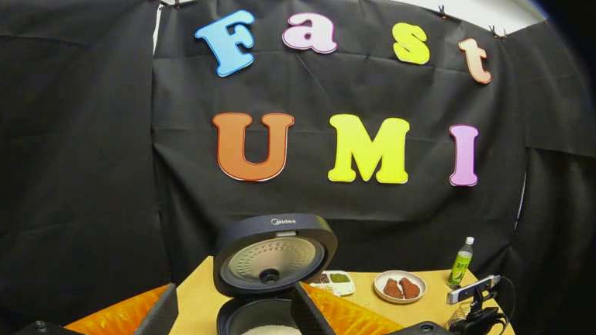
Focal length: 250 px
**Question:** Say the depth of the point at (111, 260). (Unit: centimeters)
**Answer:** Depth: 68.5 cm.

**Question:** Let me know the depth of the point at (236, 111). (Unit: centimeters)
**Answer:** I'd say 92.8 cm.

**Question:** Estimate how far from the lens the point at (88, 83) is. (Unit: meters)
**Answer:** 0.575 m, roughly.

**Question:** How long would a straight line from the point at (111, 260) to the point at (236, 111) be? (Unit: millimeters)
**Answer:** Roughly 844 mm in a straight line.

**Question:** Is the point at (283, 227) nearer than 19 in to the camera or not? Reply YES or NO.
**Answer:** YES

